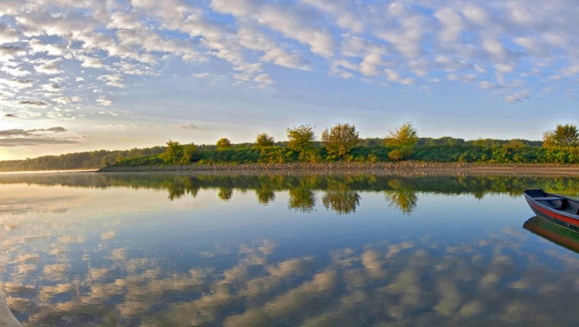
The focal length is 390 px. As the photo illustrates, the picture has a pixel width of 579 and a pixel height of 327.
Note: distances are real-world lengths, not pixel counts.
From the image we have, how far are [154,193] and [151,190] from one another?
3.89m

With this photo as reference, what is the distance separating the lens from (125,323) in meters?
7.77

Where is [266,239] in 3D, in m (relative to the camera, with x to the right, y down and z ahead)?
(-0.88, 2.93, 14.96)

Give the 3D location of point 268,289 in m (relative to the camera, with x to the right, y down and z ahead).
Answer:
(-0.52, 3.04, 9.42)

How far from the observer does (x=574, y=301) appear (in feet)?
27.6

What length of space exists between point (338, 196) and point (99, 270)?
20.7 meters

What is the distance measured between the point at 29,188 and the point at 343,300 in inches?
2079

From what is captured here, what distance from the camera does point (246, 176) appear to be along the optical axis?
66437mm

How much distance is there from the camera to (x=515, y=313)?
781 cm

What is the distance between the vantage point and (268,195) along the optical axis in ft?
104

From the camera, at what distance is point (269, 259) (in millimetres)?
12125

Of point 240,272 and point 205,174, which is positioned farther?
point 205,174

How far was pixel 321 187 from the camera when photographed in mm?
38478

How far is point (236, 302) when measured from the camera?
8.63m

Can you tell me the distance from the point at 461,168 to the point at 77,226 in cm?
7011

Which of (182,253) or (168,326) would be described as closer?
(168,326)

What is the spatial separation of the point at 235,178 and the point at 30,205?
3249 centimetres

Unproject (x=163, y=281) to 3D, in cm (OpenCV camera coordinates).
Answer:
(-331, 311, 1026)

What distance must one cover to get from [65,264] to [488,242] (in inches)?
565

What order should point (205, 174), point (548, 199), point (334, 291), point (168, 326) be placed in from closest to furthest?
point (168, 326)
point (334, 291)
point (548, 199)
point (205, 174)

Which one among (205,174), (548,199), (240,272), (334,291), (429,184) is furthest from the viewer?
(205,174)

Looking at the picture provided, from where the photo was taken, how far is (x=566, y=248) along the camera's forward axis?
13392 millimetres

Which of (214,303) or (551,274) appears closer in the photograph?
(214,303)
